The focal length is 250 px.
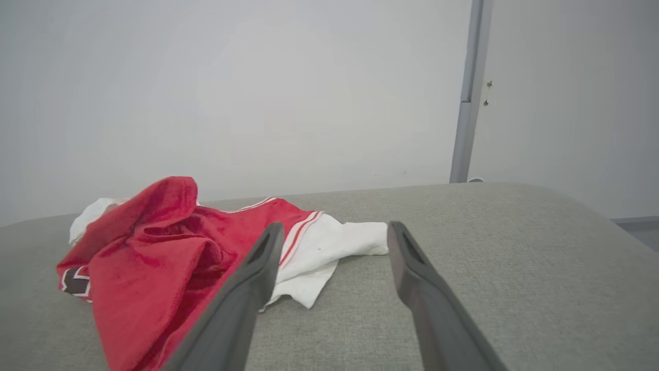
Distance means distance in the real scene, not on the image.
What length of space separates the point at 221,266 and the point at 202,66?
0.405 metres

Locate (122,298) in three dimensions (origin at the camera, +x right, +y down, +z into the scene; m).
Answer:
(-0.169, 0.093, 0.203)

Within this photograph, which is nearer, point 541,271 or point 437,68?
point 541,271

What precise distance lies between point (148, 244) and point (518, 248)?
378 millimetres

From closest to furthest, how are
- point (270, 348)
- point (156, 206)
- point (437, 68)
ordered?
1. point (270, 348)
2. point (156, 206)
3. point (437, 68)

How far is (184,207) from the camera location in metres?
0.299

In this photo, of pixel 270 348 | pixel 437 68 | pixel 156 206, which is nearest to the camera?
pixel 270 348

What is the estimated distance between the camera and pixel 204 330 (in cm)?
6.4

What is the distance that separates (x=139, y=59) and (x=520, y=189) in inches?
27.13

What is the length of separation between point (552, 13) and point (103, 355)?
0.835m

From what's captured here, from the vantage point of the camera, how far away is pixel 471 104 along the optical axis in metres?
0.546

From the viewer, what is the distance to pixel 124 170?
1.844ft

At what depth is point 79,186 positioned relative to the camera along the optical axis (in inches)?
22.86

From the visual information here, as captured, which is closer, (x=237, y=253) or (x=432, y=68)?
(x=237, y=253)

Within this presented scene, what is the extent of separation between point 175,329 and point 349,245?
0.504 ft

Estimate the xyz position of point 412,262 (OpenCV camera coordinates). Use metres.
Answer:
(0.027, 0.025, 0.082)

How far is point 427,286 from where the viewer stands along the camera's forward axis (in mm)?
74

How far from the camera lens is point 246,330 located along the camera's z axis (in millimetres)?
72

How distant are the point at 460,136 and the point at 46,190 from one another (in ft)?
3.252

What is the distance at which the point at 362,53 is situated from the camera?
1.517ft

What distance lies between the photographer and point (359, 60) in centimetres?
46.7

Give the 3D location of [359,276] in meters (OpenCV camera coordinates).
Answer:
(0.029, 0.085, 0.238)
